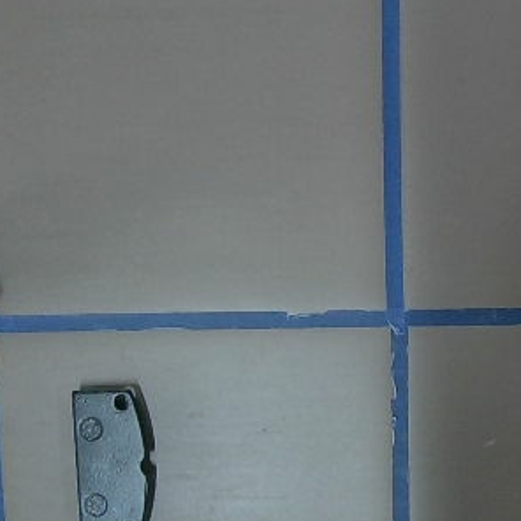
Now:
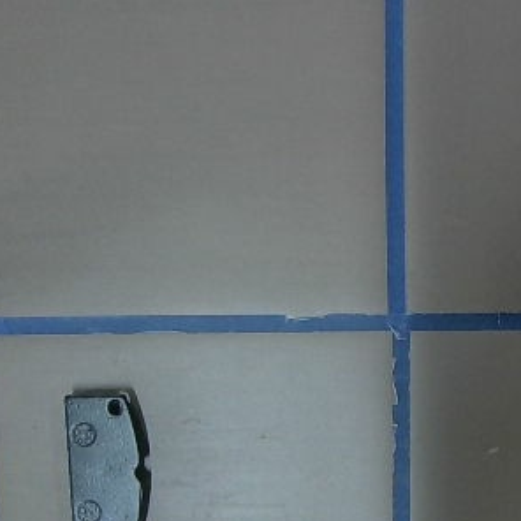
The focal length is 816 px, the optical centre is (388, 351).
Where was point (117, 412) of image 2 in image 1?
[123, 407]
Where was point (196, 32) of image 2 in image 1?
[199, 38]
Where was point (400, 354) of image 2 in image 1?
[398, 349]
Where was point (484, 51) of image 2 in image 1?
[479, 55]
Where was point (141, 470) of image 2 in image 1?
[146, 464]
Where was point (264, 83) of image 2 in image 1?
[266, 87]
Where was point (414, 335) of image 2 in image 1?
[412, 330]
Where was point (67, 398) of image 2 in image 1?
[75, 394]
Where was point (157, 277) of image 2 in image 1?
[162, 275]
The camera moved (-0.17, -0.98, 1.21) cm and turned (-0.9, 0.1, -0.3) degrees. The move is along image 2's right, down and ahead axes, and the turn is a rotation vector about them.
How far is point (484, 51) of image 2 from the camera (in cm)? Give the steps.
Same point in image 1: (479, 55)
Lens distortion: small
With the camera's turn undone = (479, 55) rotated by (0.9, -0.1, 0.3) degrees = (480, 41)
Parallax in y = 41 - 51 = -10 px
Pixels from centre = 41 - 351 = -310 px
Depth = (focal length · move down - pixels from centre · move ahead) / parallax = (816 · (-0.98) - (-310) · 1.21) / (-10) = (-799.68 - (-375.1)) / (-10) = -424.58 / (-10) = 42.5 cm
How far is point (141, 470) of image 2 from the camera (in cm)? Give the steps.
Same point in image 1: (146, 464)
Lens distortion: small
With the camera's turn undone = (146, 464) rotated by (0.9, -0.1, 0.3) degrees = (144, 450)
Parallax in y = 450 - 470 = -20 px
Pixels from centre = 450 - 351 = 99 px
Depth = (focal length · move down - pixels from centre · move ahead) / parallax = (816 · (-0.98) - 99 · 1.21) / (-20) = (-799.68 - 119.79) / (-20) = -919.47 / (-20) = 46.0 cm
